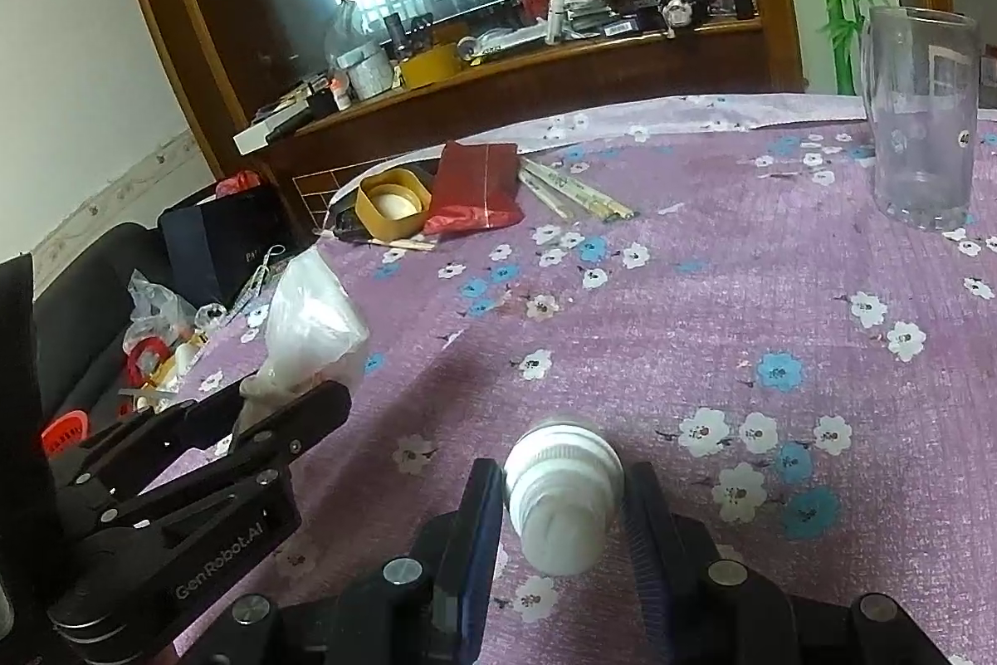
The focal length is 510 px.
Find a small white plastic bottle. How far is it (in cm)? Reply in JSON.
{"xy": [564, 499], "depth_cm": 11.1}
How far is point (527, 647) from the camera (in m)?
0.17
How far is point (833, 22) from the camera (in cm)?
63.4
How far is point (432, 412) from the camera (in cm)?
27.6
